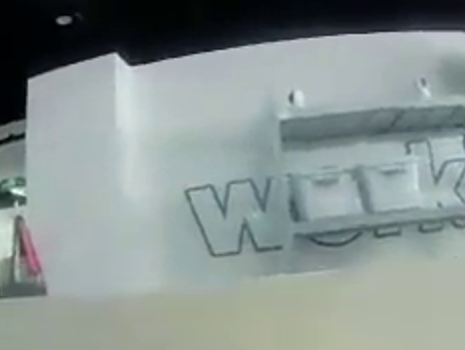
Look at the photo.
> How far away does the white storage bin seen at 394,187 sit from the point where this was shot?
approximately 190.4 cm
